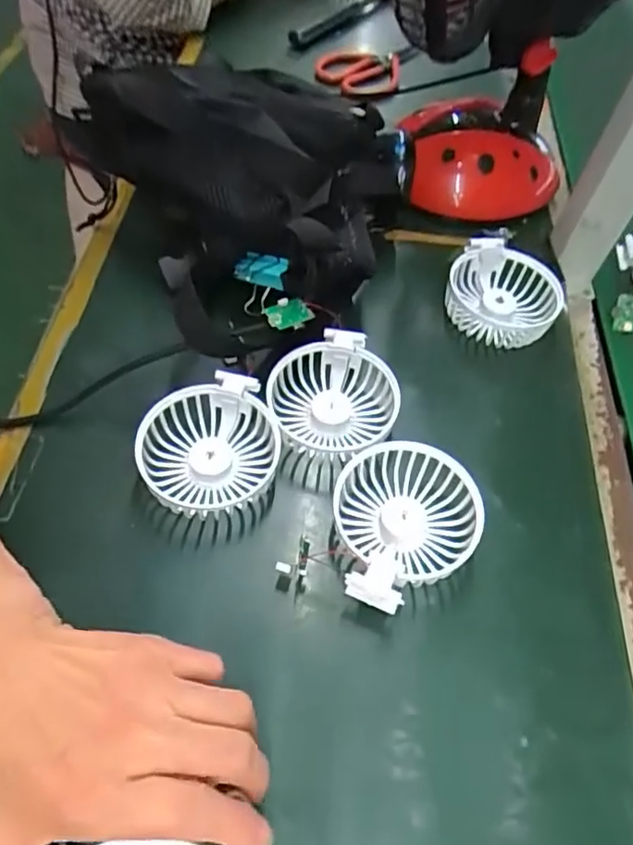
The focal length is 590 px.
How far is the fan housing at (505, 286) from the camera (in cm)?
47.8
